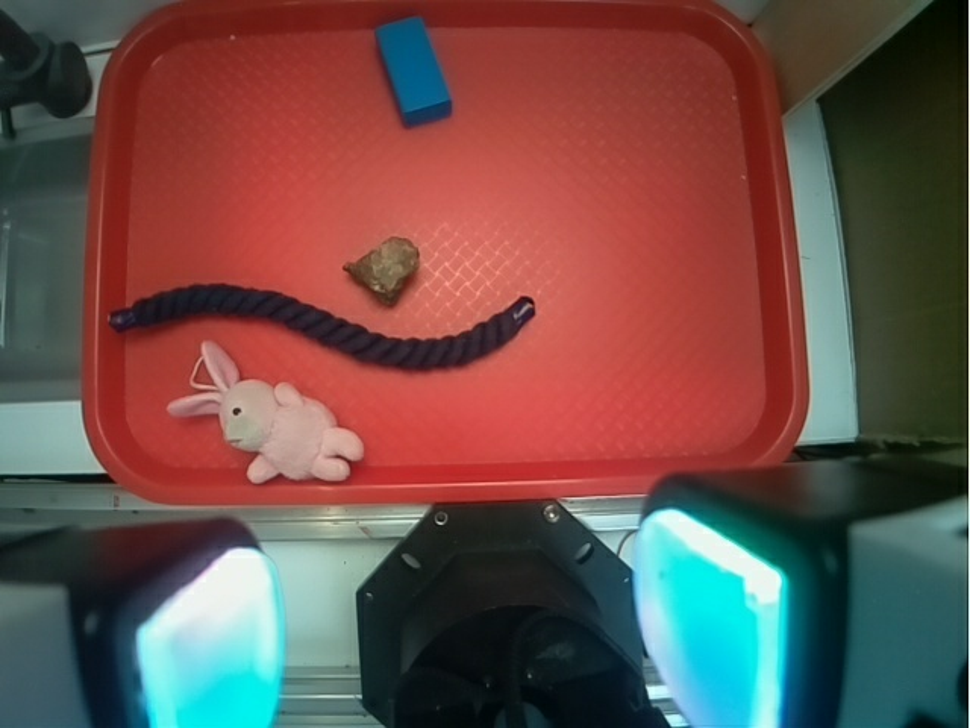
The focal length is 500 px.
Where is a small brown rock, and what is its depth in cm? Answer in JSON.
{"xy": [382, 270], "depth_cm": 27.2}
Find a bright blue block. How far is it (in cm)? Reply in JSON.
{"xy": [413, 69], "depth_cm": 29.4}
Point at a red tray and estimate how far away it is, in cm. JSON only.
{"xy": [773, 273], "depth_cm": 29.0}
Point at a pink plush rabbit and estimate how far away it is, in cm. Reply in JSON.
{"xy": [273, 425], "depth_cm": 26.5}
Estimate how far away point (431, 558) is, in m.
0.270
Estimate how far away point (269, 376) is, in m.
0.287
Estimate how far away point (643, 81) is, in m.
0.303
